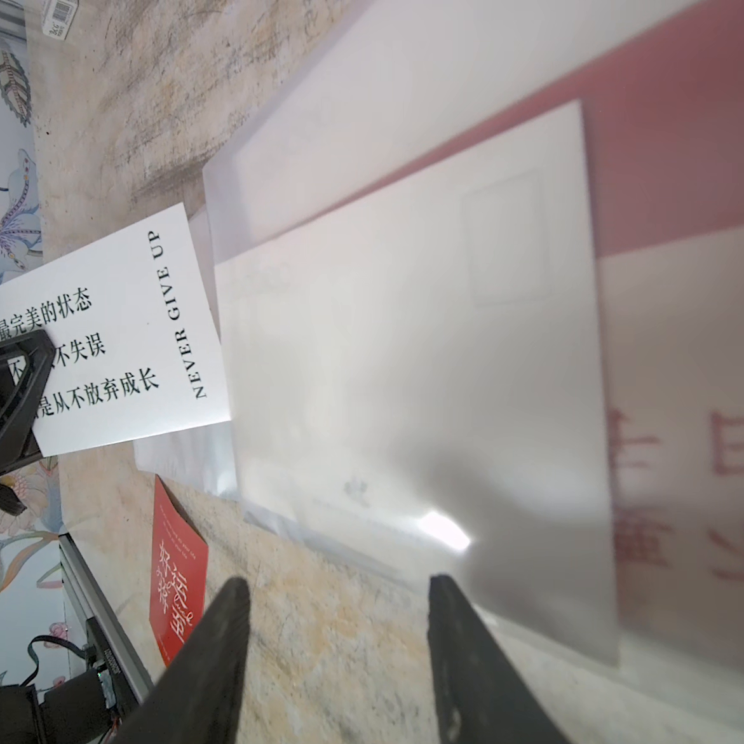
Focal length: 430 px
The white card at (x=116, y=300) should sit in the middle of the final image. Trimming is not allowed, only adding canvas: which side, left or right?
left
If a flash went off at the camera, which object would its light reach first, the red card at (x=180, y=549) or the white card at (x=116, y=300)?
the white card
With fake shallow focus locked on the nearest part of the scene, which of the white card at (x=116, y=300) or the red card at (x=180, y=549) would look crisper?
the white card
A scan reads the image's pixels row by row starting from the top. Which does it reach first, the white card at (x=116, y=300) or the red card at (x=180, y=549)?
the white card
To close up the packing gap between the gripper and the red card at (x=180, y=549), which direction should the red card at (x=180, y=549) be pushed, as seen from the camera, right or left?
right
